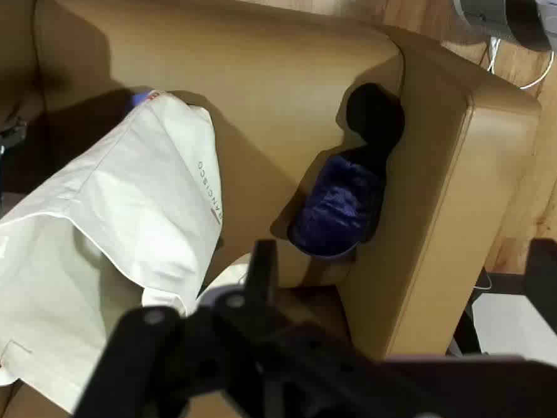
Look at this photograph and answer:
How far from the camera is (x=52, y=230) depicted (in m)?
0.597

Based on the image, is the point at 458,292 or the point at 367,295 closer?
the point at 458,292

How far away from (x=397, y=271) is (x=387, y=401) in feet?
2.064

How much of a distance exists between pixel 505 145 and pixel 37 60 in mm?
653

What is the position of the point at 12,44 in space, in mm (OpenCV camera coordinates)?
(-344, -214, 633)

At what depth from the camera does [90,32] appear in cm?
67.6

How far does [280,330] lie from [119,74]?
2.236 feet

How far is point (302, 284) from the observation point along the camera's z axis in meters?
0.949

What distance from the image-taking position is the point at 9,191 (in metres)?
0.657

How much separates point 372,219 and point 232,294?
26.04 inches

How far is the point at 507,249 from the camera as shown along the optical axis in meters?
1.517

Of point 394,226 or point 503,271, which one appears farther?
point 503,271

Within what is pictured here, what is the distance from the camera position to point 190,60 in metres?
0.690

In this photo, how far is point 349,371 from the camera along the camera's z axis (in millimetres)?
83

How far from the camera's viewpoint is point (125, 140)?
52.7 cm

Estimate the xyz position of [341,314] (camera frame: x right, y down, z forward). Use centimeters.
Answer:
(12.9, 21.4, 92.5)

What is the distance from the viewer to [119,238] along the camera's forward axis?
0.458 m

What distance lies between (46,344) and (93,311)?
7.3cm

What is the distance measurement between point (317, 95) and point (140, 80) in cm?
26.6

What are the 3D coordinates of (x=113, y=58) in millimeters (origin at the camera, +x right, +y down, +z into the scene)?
(-236, -218, 689)

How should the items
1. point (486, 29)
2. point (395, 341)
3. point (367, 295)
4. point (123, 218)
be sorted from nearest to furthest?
point (123, 218) < point (395, 341) < point (367, 295) < point (486, 29)

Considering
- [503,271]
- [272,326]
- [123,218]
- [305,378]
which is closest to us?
[305,378]

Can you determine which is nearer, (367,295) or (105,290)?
(105,290)
